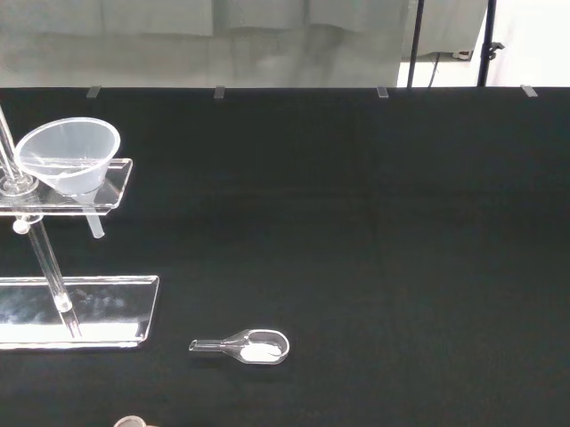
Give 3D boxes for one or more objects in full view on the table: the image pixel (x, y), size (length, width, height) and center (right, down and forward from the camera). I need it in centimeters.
clear plastic scoop: [254, 346]; [10.6, 3.0, 1.5]; [-4.9, 14.5, 58.7] cm

